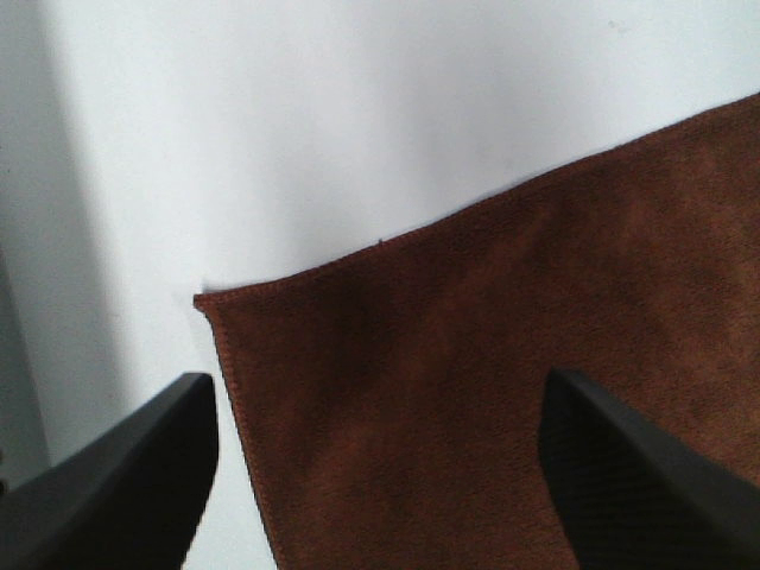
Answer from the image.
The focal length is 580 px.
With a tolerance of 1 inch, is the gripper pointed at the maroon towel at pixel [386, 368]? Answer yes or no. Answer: No.
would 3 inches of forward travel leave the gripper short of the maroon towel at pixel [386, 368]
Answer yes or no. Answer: Yes.
